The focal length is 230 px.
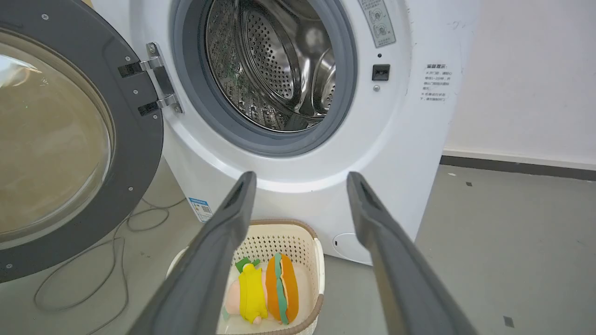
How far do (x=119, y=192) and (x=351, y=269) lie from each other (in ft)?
1.82

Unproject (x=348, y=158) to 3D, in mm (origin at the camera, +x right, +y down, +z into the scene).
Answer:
(94, -13, 417)

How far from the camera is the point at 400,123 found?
0.33 m

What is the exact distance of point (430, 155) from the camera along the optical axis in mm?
343

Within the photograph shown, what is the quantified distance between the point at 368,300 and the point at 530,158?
751 millimetres

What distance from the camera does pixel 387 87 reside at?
0.33 meters

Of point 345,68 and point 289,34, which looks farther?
point 289,34

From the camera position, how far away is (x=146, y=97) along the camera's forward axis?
0.43 meters

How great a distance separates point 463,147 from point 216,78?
0.85 metres

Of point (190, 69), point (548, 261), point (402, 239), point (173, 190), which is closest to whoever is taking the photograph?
point (402, 239)

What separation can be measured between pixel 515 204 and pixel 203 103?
3.105 feet

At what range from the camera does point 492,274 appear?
0.54 m

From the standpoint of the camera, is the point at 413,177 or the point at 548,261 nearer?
the point at 413,177

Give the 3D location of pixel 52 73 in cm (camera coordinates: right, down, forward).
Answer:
(-35.7, -13.4, 31.5)

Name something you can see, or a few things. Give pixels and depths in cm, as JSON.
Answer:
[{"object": "machine", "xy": [401, 140], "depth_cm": 34.5}, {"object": "door", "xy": [134, 153], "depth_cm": 43.8}]

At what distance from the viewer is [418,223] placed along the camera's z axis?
0.43 meters

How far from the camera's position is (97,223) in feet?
1.39

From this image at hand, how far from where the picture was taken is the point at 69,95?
34.0cm
